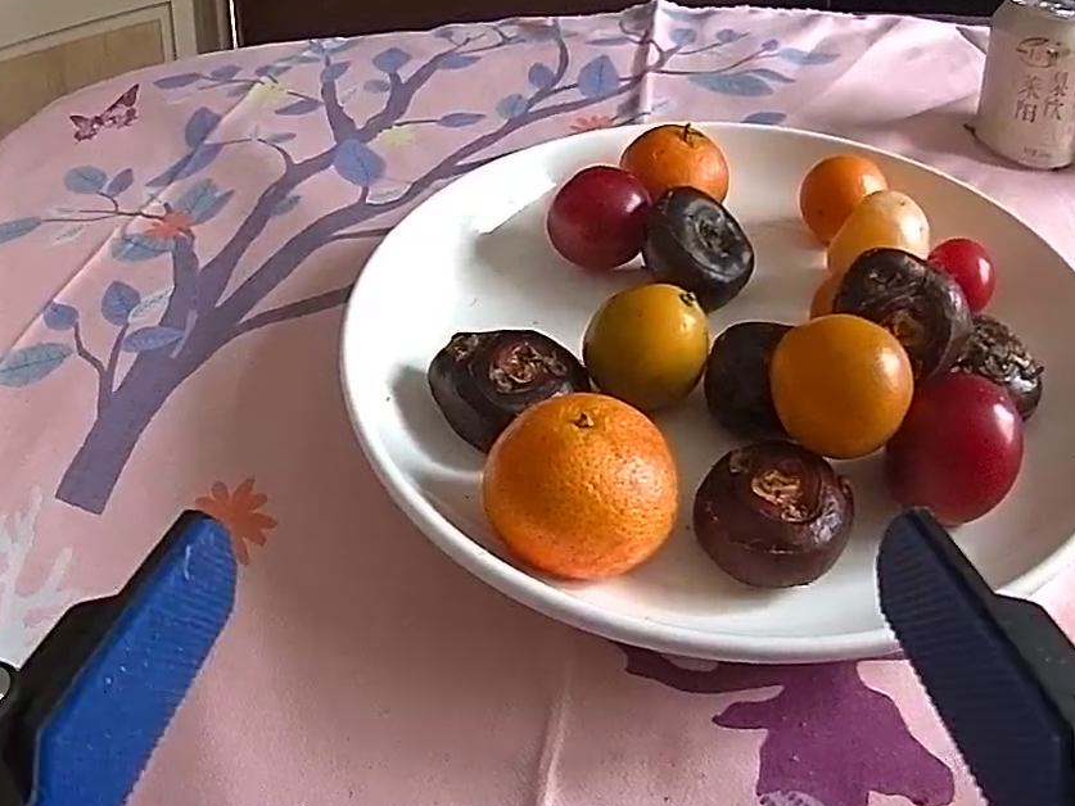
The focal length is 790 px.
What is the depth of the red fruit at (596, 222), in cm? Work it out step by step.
Physical span ≈ 4.0 cm
Opposite edges: (586, 270), (609, 166)
Apparent span = √((609 − 586)² + (270 − 166)²) = 107 px
Distance from the camera = focal length × physical span ÷ apparent span = 790 × 4.0 ÷ 107 = 29.5 cm
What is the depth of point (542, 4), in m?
1.093
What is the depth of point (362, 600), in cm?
20.0
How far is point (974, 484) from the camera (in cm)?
18.3
